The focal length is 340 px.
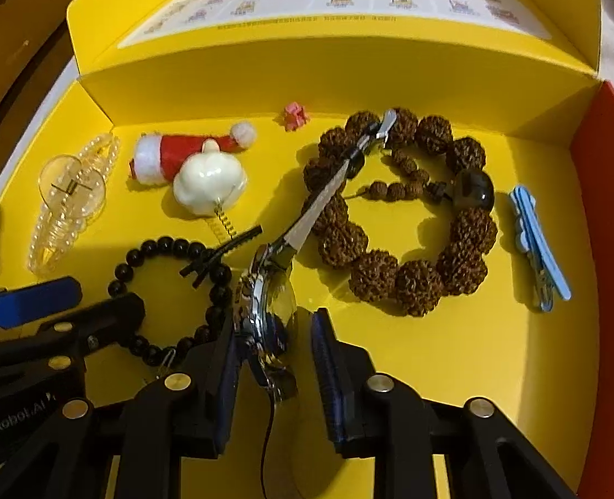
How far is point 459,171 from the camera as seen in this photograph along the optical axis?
13.8 centimetres

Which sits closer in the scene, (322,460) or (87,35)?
(322,460)

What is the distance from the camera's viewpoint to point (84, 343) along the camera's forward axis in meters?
0.101

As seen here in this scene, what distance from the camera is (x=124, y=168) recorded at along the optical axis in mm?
199

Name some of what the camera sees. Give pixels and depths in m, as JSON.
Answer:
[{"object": "watch", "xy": [268, 315], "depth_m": 0.106}, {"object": "yellow box", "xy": [389, 62], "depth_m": 0.144}]

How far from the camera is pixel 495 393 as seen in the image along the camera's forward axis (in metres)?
0.110

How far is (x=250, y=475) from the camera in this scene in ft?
0.367

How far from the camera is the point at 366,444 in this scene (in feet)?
0.220

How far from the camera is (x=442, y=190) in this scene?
0.468 ft

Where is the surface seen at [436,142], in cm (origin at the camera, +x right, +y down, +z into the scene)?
(6.2, -4.9, 14.8)

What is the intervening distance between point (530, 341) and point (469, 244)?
0.164 ft

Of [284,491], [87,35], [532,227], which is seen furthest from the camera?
[87,35]

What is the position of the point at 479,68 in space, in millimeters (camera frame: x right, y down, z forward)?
(85, -84, 132)

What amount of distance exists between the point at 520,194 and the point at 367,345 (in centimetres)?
9.5

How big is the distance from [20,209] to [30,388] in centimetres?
16.0

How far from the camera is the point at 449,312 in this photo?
127 millimetres

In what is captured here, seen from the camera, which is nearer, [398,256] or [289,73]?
[398,256]

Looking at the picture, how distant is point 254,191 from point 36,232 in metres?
0.143
